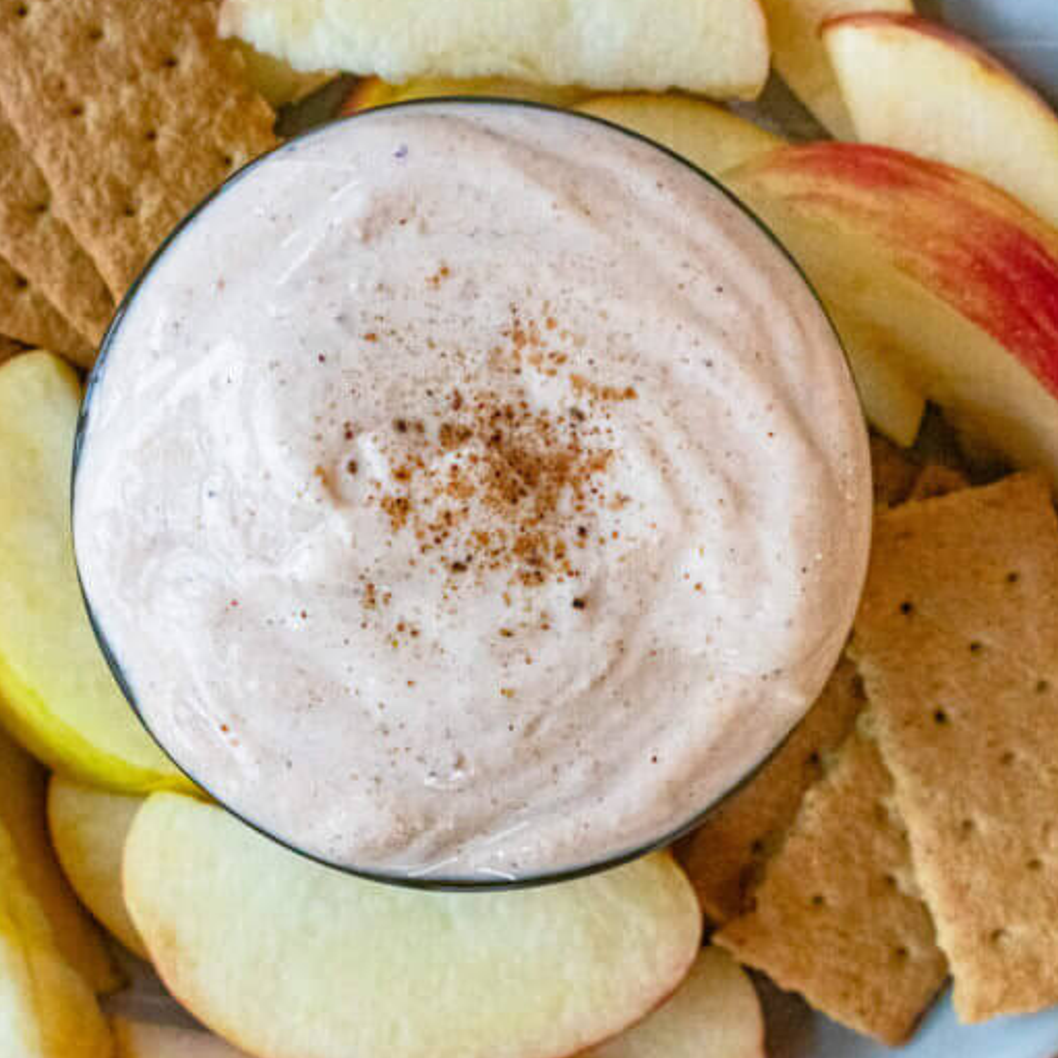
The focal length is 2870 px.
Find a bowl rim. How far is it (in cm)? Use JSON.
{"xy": [96, 384], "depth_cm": 32.8}
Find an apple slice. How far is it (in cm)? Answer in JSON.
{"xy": [396, 957], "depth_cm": 35.8}
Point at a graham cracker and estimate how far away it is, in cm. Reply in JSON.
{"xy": [79, 11], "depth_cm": 36.6}
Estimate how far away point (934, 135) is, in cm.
36.1
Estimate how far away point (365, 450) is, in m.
0.312
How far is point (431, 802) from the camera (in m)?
0.313
